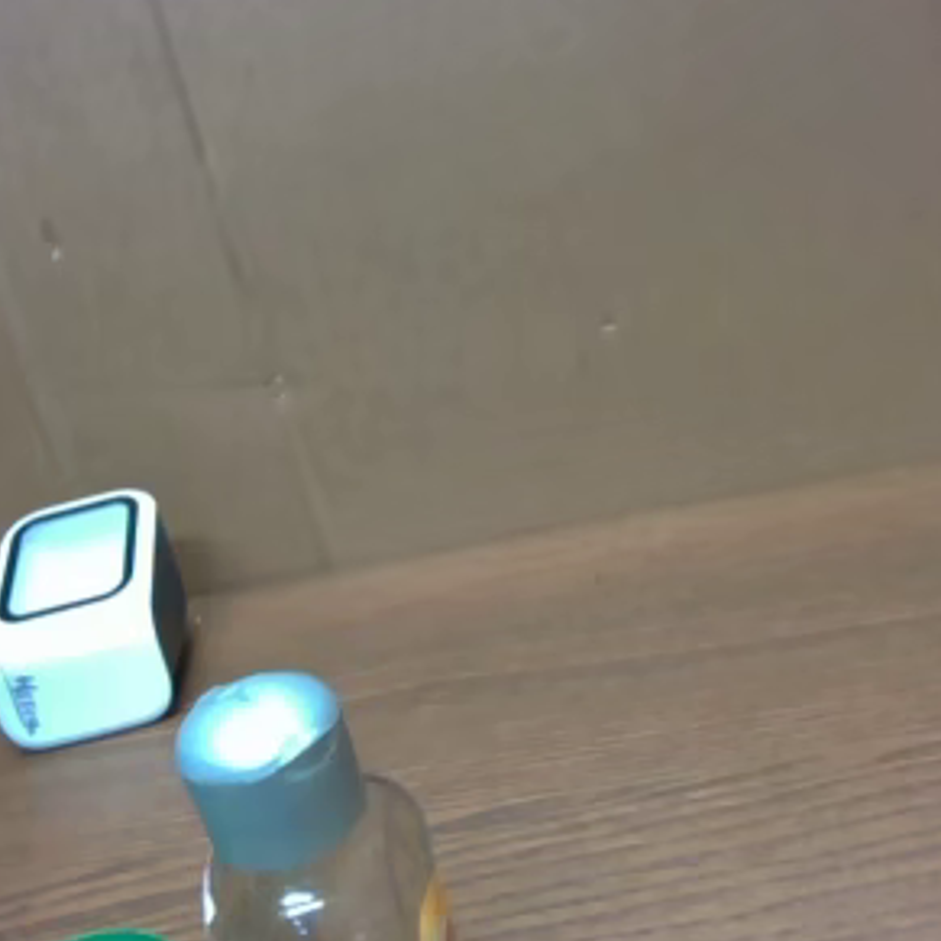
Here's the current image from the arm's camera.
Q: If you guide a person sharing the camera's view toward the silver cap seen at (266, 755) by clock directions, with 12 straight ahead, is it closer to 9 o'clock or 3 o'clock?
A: 9 o'clock
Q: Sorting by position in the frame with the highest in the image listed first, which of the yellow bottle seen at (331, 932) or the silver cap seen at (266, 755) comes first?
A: The silver cap
